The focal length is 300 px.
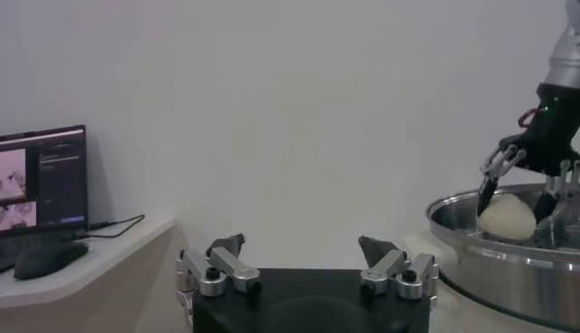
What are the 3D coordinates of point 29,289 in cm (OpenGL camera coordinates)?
(-36.2, -16.8, -40.8)

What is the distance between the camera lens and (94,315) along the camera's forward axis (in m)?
0.77

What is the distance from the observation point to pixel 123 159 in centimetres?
73.5

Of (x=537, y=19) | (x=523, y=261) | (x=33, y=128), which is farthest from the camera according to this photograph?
(x=33, y=128)

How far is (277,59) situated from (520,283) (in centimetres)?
59.8

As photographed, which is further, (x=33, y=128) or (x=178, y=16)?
(x=33, y=128)

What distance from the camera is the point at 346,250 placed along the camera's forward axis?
0.72m

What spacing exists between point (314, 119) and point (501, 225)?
416 mm

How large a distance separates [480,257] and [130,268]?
771 millimetres

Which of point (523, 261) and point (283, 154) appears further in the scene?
point (283, 154)

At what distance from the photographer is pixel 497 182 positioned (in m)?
0.41

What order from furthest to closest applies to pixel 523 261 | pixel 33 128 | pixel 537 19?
pixel 33 128
pixel 537 19
pixel 523 261

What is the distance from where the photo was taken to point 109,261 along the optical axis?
48.9 cm

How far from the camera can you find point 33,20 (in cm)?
71.9

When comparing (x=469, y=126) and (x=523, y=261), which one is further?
(x=469, y=126)

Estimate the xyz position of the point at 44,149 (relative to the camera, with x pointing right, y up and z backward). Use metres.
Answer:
(-0.601, 0.043, -0.719)

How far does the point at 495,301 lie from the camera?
0.31m

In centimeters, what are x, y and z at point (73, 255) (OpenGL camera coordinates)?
(-36.5, -14.8, -49.4)

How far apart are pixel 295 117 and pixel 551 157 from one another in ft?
1.53

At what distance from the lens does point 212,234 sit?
737 millimetres

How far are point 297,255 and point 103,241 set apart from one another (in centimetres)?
42.1

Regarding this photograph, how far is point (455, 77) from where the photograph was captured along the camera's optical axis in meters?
0.67

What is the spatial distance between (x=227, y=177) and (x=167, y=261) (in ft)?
0.88
